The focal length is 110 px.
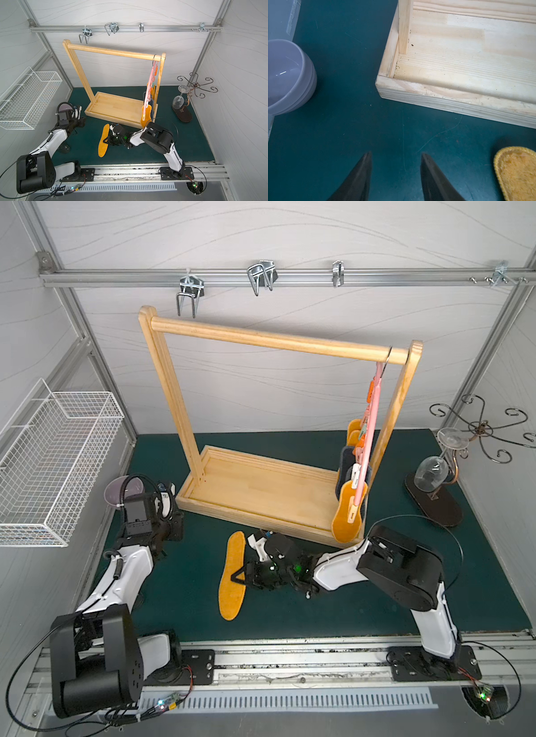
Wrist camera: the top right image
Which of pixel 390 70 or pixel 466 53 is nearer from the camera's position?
pixel 390 70

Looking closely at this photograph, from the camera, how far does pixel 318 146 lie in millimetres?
183

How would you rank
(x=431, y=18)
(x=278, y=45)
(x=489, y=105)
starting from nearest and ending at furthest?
(x=489, y=105), (x=278, y=45), (x=431, y=18)

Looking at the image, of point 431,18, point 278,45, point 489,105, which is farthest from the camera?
point 431,18

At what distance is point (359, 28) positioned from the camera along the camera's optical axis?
10.15 inches

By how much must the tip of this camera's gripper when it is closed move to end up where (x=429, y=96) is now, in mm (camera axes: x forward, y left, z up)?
(60, -41, 53)

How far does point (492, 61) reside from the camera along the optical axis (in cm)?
22.9

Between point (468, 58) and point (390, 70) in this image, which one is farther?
point (468, 58)

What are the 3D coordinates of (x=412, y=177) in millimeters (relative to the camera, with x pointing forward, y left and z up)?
(173, -15, -108)

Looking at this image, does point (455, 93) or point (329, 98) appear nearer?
point (455, 93)

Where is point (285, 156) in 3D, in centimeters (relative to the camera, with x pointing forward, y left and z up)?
(17.7, 19.0, -8.6)

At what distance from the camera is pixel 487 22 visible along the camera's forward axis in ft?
0.851

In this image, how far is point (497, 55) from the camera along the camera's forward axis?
0.233 meters

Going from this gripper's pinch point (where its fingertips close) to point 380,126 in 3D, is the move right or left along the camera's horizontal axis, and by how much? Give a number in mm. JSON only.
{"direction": "left", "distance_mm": 33}

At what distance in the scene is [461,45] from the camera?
24.0cm

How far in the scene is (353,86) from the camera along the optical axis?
215 mm

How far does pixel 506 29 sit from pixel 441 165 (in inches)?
11.87

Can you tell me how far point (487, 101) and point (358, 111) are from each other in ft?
0.648

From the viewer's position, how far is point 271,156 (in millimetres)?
177

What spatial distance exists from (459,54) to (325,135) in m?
0.290

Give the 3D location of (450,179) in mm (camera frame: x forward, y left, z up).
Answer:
(173, -71, -110)

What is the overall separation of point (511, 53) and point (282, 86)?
451 mm

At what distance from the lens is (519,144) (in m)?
0.190

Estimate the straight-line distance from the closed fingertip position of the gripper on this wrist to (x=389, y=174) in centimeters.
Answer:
9.7

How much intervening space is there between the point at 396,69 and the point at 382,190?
0.189m

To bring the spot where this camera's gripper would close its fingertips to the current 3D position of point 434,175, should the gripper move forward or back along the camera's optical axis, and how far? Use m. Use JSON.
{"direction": "back", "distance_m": 0.026}

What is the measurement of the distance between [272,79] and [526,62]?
48.3cm
